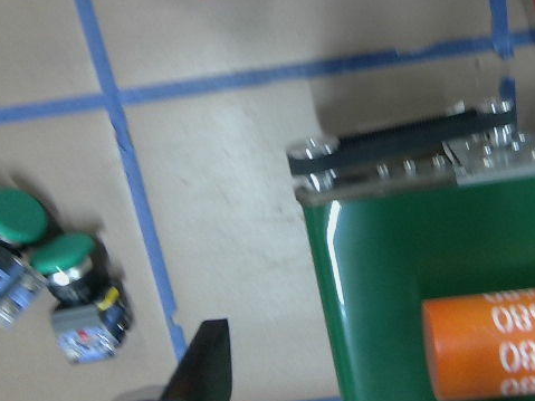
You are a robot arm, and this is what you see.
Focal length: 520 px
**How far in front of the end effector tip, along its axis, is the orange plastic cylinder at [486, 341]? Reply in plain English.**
0.076 metres.

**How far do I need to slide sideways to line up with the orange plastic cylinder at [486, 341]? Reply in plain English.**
Estimate: 0.053 metres right.

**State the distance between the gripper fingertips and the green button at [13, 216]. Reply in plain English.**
It's 0.264 metres.

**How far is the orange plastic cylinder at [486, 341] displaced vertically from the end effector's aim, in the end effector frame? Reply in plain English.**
Move 0.043 metres down.

